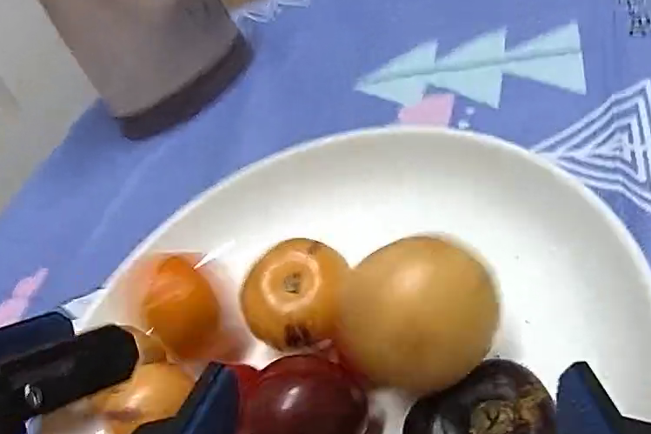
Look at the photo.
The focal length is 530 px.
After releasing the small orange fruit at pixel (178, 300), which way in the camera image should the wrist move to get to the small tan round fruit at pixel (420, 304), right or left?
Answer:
right
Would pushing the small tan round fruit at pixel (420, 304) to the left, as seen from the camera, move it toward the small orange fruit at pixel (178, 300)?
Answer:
yes
